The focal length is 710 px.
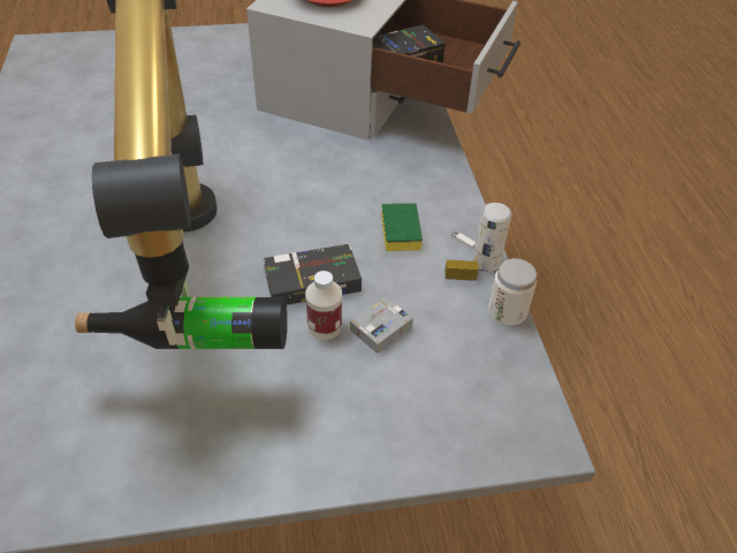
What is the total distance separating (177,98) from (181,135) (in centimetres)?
6.8

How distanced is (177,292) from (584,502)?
148.0 cm

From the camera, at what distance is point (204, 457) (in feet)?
3.487

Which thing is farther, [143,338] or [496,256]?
[496,256]

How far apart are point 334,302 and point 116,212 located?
1.397 feet

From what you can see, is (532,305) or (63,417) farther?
(532,305)

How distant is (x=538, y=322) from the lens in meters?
2.444

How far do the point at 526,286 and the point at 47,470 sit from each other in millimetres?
795

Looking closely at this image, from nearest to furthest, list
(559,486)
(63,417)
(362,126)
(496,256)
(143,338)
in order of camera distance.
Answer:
(143,338)
(63,417)
(496,256)
(362,126)
(559,486)

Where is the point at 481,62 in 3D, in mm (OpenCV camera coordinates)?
(226, -425, 1412)

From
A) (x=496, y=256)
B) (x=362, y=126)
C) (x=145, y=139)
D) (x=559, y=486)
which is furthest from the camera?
(x=559, y=486)

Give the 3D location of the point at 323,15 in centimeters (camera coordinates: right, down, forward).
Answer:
(-9.6, -55.3, 150.4)

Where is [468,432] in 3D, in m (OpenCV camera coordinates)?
(0.155, 0.243, 1.105)

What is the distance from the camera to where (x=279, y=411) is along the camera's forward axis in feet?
3.679

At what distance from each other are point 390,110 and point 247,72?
1.344ft

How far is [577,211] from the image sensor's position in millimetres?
2849

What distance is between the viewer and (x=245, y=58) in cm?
186.1

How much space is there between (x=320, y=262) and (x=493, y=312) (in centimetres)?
32.5

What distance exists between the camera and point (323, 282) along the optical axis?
114.7 centimetres

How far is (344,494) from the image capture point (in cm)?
102.8

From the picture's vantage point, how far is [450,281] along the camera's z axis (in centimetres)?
132.6

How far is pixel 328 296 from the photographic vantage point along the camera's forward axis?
116.0 cm

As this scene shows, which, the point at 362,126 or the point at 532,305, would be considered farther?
the point at 532,305
